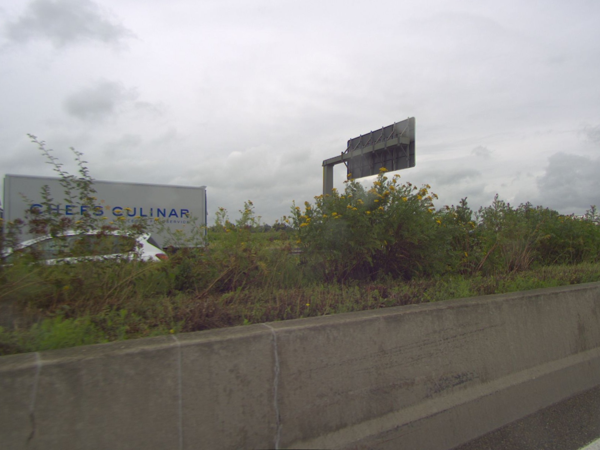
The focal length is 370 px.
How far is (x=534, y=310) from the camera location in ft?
11.2

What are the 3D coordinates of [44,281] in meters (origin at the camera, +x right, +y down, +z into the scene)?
(-1.95, 0.41, 2.80)

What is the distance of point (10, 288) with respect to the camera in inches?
111

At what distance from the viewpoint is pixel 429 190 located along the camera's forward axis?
476cm

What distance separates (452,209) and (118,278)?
4753 millimetres

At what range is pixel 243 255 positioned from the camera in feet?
12.0

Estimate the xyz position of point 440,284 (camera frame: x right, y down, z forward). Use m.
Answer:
(1.68, 0.68, 4.42)

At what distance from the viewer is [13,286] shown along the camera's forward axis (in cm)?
280

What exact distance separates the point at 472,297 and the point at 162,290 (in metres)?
2.75

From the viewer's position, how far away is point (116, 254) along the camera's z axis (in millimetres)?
3470

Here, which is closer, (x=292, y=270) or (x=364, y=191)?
(x=292, y=270)

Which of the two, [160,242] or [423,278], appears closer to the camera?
[160,242]

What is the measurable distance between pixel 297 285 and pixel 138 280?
1.48m

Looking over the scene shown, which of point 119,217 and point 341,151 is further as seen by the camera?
point 341,151

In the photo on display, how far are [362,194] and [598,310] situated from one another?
2996mm

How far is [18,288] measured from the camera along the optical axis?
2832 millimetres

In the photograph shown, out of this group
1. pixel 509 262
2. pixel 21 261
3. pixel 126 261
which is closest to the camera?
pixel 21 261

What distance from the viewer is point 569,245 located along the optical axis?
7362 mm

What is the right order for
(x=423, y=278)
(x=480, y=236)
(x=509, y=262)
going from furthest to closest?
(x=509, y=262)
(x=480, y=236)
(x=423, y=278)

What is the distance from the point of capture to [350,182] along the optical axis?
518 centimetres

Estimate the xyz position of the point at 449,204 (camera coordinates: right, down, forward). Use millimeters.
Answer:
(2299, -295, 5692)

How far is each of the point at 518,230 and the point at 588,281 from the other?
2.70m

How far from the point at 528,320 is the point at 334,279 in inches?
72.5
